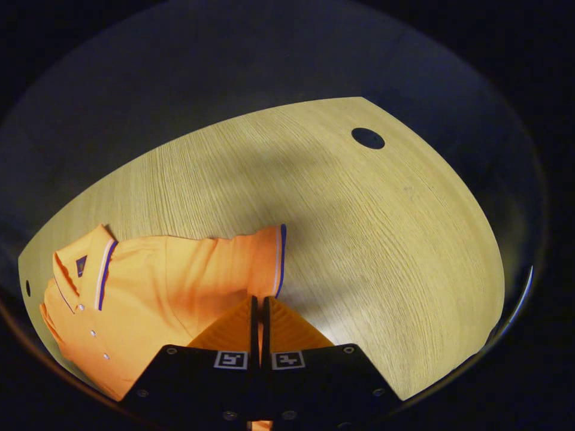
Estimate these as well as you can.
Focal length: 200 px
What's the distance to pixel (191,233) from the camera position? 179 mm.
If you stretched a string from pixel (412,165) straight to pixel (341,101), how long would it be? 218 mm.
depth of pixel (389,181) 219 mm.
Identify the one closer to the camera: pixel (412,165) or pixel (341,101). Pixel (412,165).
